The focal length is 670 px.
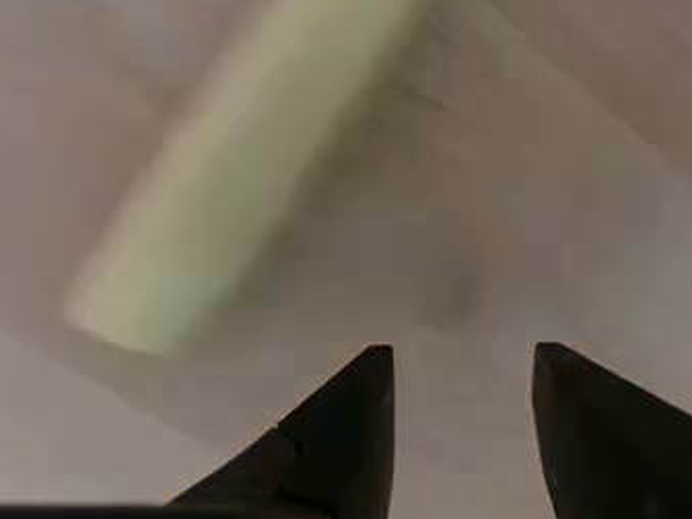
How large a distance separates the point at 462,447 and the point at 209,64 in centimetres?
9.0

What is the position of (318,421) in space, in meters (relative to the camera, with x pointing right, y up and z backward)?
(-0.003, -0.018, -0.076)

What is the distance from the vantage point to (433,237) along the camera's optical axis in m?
0.119

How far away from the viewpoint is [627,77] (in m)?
0.106

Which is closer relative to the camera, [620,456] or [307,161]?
[620,456]

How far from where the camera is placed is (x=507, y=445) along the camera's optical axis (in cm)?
13.8

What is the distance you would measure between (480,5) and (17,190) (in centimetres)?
8.4

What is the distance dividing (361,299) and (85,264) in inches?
1.98

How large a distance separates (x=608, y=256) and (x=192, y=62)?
8.0 cm

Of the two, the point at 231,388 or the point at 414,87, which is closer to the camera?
the point at 414,87

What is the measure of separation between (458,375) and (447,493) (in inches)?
1.18

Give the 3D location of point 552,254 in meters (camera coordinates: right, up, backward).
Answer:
(0.038, 0.001, -0.120)

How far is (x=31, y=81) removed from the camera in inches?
4.36

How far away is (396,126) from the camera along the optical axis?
4.39 inches

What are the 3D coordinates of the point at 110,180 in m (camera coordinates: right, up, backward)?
(-0.040, 0.014, -0.117)

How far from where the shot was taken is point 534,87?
0.108 meters

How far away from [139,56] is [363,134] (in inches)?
1.49

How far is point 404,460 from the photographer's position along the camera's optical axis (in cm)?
14.0

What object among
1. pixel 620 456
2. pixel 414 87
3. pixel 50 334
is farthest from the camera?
pixel 50 334

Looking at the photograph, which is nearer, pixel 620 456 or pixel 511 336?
pixel 620 456

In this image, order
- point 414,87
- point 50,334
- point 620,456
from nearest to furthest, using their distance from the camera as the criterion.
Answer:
point 620,456 → point 414,87 → point 50,334

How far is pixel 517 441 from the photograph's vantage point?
0.137 metres

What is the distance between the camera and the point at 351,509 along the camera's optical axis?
0.065 metres
